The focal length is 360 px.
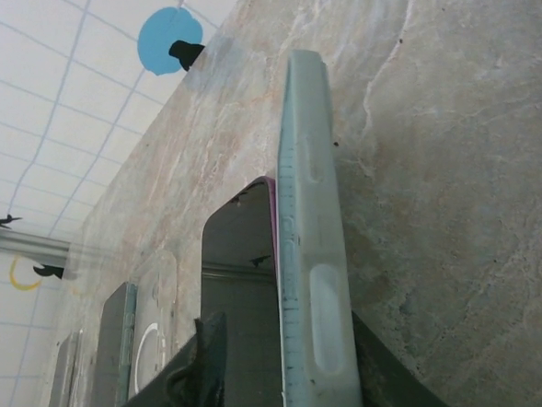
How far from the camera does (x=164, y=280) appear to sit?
28.1 cm

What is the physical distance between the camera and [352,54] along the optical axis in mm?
172

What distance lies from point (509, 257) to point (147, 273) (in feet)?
0.926

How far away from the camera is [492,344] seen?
9.3cm

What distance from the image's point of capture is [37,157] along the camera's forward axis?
0.529 meters

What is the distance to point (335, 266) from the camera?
81 mm

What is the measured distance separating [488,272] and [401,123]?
6.3 cm

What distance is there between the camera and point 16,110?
45.1 cm

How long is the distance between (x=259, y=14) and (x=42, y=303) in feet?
2.328

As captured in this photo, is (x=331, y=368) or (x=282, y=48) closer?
(x=331, y=368)

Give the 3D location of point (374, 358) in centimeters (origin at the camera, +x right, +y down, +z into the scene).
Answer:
(1.9, 2.9, 6.7)

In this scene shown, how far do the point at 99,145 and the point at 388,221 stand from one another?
0.490 meters

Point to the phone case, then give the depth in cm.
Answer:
(313, 253), 8.1 cm

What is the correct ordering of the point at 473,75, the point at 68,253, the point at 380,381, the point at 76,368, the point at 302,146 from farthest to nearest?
the point at 68,253 → the point at 76,368 → the point at 473,75 → the point at 302,146 → the point at 380,381

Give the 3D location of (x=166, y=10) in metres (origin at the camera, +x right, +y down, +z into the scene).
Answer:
(-0.104, -0.191, 0.353)

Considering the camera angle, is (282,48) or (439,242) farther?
(282,48)

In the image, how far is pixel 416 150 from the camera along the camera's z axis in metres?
0.128

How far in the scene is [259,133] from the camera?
0.224 metres
